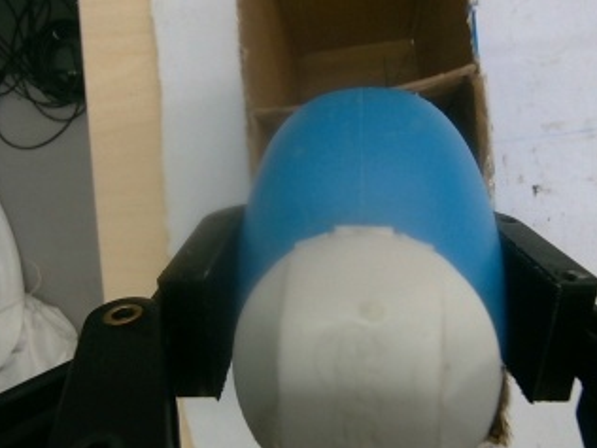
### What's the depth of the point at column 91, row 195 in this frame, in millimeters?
1137 millimeters.

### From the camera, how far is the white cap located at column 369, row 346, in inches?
2.2 inches.

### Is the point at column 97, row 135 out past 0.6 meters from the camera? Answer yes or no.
No.

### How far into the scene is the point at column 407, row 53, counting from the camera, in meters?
0.325 meters.

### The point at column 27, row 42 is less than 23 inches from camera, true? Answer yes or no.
No.

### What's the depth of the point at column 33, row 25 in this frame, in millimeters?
1117 millimeters.

